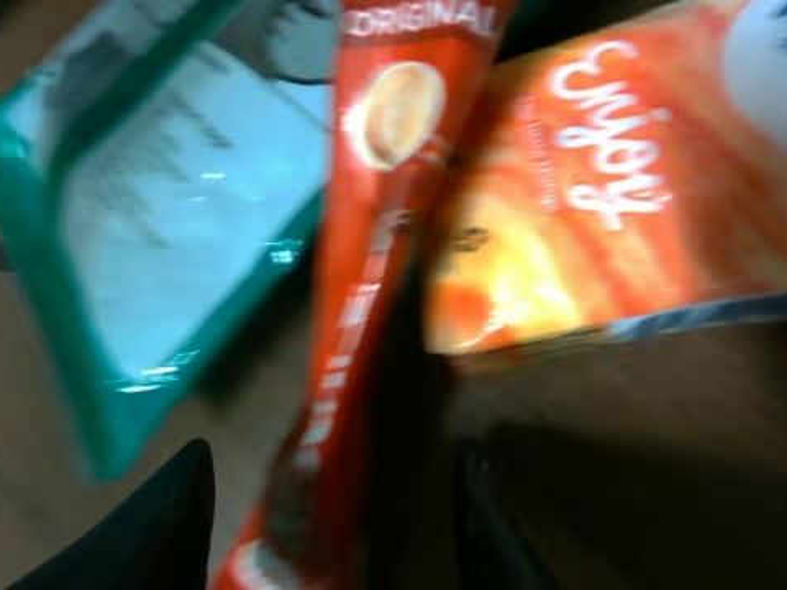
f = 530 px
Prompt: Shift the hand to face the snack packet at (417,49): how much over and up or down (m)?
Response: 0.015 m right and 0.071 m up.

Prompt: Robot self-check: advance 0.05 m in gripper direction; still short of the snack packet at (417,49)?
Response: Nope

